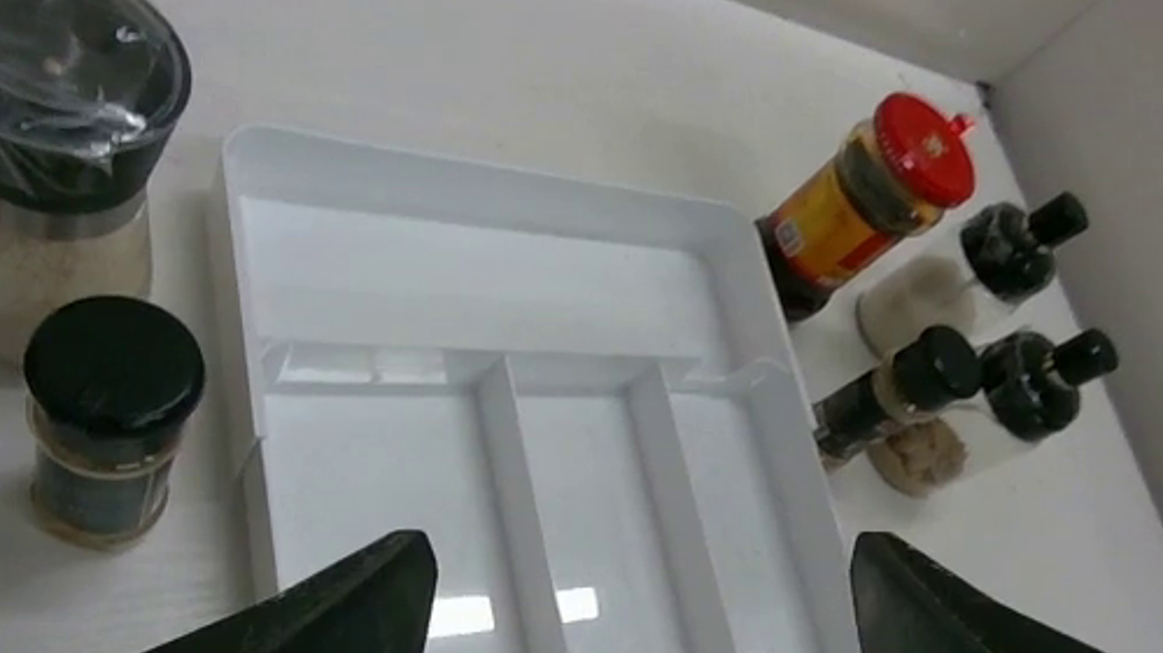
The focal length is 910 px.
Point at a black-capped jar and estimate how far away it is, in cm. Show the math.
Pixel: (113, 367)
Edges: (29, 422), (187, 422)
Size in the image = 187 - 29 = 158 px
Physical size ≈ 3.9 cm
Depth = focal length × physical size / size in the image = 910 × 3.9 / 158 = 22.5 cm
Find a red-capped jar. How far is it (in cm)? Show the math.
Pixel: (900, 169)
Edges: (772, 267), (964, 119)
Size in the image = √((964 - 772)² + (267 - 119)²) = 242 px
Physical size ≈ 12.4 cm
Depth = focal length × physical size / size in the image = 910 × 12.4 / 242 = 46.6 cm
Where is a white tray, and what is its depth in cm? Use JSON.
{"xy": [532, 369], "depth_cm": 40.2}
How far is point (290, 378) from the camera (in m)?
0.350
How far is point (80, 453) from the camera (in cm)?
23.6
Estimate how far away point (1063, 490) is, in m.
0.649
